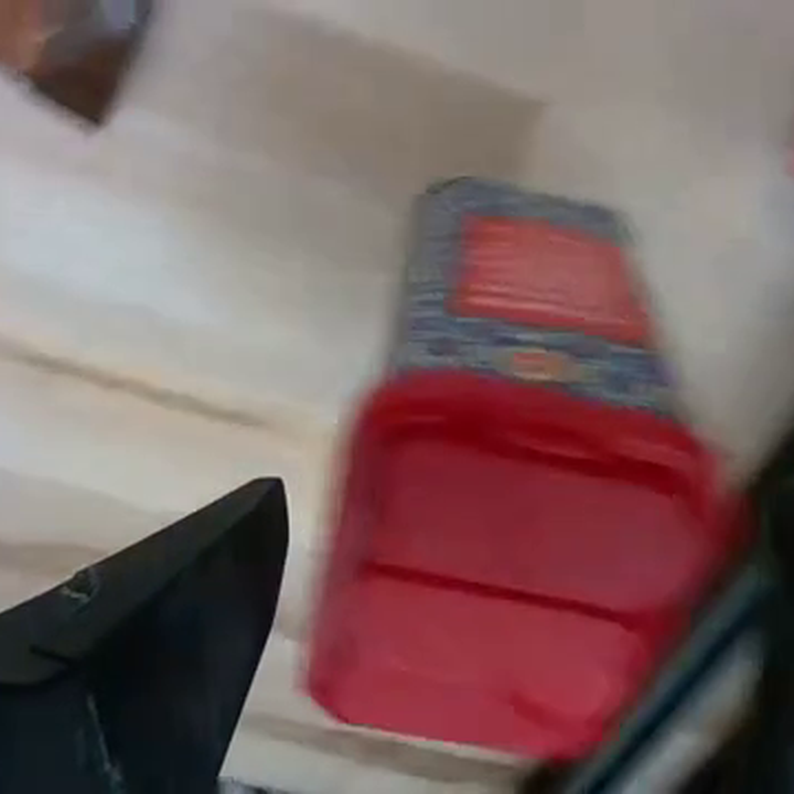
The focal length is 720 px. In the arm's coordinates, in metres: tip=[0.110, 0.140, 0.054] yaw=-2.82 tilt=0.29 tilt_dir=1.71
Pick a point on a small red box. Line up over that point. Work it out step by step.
Small red box: at (523, 519)
Spot straight below the gripper: (544, 515)
Gap right in the image ≈ -0.004 m
Gap up in the image ≈ 0.017 m
Image right, in the arm's axes = (cos(yaw), sin(yaw)) = (cos(-2.82), sin(-2.82)) = (-0.949, -0.316)
Image up, in the arm's axes = (-sin(yaw), cos(yaw)) = (0.316, -0.949)
Move = gap right × image right + gap up × image up = -0.004 × (-0.949, -0.316) + 0.017 × (0.316, -0.949) = (0.009, -0.015) m
Goal = tip + move = (0.110, 0.140) + (0.009, -0.015) = (0.119, 0.125) m
Length of the move = √(0.009² + (-0.015)²) = 0.017 m
Lined up before moving (within 0.02 m)? 0.017 < 0.02, so yes
